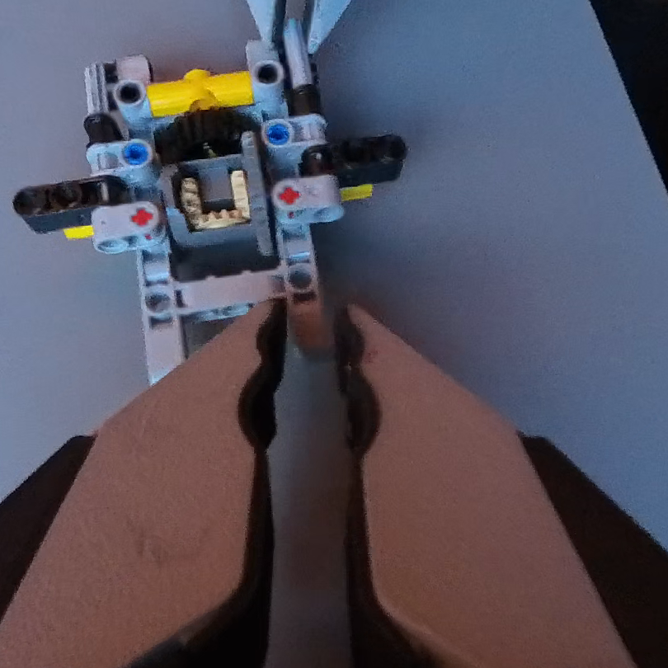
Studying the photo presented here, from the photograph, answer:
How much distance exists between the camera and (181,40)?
193 mm

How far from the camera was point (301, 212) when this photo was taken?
149 mm

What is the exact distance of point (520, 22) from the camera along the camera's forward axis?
20.3cm

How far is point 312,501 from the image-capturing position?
0.150m

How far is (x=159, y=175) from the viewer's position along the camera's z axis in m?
0.153

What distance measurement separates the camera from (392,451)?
9.2 cm
